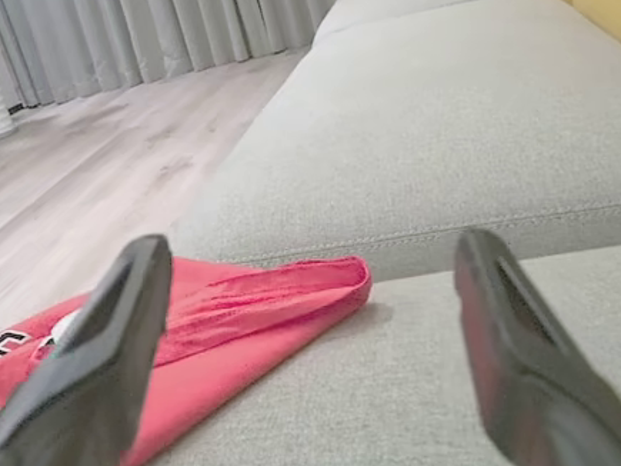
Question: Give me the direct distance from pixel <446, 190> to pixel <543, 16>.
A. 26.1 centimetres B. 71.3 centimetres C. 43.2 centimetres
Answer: B

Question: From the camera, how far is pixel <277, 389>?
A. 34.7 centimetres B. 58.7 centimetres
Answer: A

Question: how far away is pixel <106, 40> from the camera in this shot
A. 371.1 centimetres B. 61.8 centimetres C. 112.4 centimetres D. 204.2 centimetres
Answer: A

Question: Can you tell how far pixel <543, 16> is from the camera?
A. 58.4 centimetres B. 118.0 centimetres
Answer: B

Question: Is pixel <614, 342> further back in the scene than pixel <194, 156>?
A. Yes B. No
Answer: B

